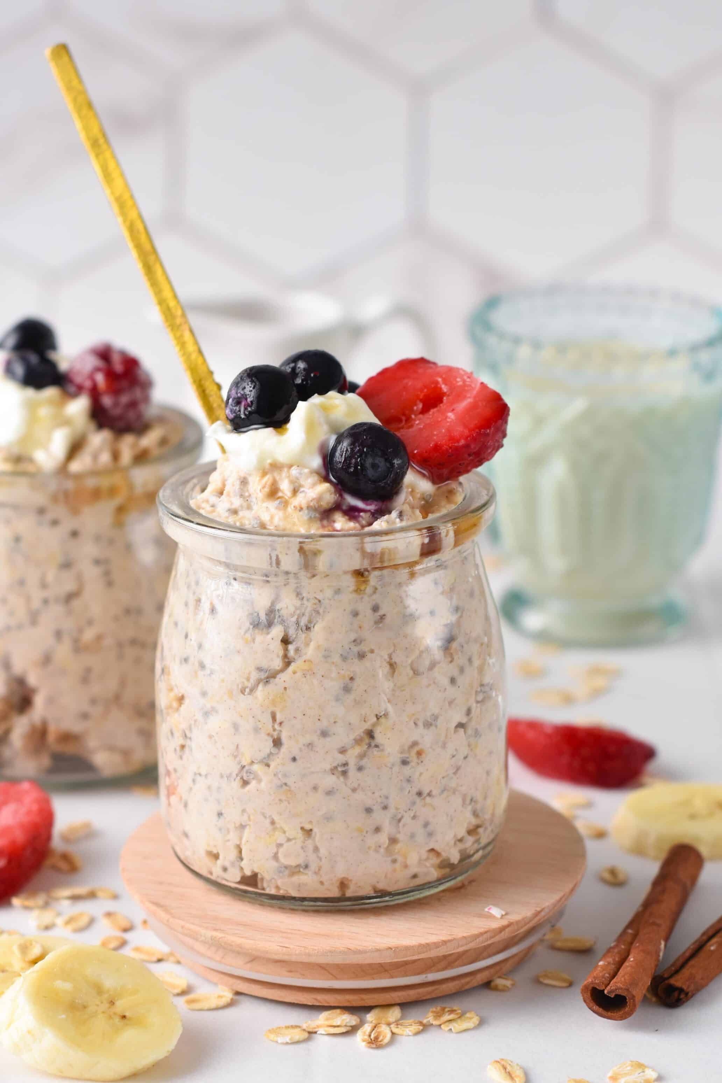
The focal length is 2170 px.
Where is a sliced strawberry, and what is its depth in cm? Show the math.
Location: (438, 415)
Edge pixels: (371, 376), (498, 450)
Apparent size = √((498 − 371)² + (450 − 376)²) = 147 px
Real size ≈ 2.9 cm
Distance from the camera = focal length × real size / apparent size = 2170 × 2.9 / 147 = 42.8 cm
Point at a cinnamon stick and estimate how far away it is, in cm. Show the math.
Location: (642, 938)
Edge pixels: (601, 1014), (692, 847)
Apparent size = √((692 − 601)² + (1014 − 847)²) = 190 px
Real size ≈ 3.8 cm
Distance from the camera = focal length × real size / apparent size = 2170 × 3.8 / 190 = 43.4 cm
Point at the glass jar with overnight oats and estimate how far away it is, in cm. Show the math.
Location: (329, 699)
Edge pixels: (295, 469), (351, 902)
Apparent size = √((351 − 295)² + (902 − 469)²) = 437 px
Real size ≈ 8.5 cm
Distance from the camera = focal length × real size / apparent size = 2170 × 8.5 / 437 = 42.2 cm
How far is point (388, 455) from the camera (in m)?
0.410
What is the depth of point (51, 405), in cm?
50.1
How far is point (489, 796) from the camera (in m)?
0.439
